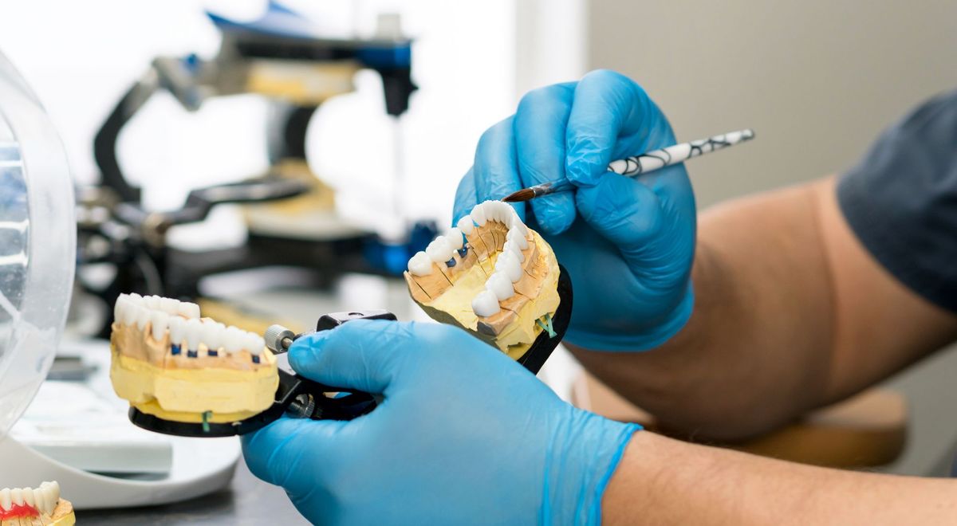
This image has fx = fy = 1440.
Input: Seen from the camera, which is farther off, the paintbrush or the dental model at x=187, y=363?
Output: the paintbrush
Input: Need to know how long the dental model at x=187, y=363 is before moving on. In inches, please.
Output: 2.3 inches
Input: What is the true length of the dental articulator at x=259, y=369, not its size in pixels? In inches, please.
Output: 6.6 inches
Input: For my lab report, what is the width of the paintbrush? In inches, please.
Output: 0.3 inches
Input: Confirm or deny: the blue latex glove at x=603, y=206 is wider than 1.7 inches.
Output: yes
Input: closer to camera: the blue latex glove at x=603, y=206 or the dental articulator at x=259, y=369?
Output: the dental articulator
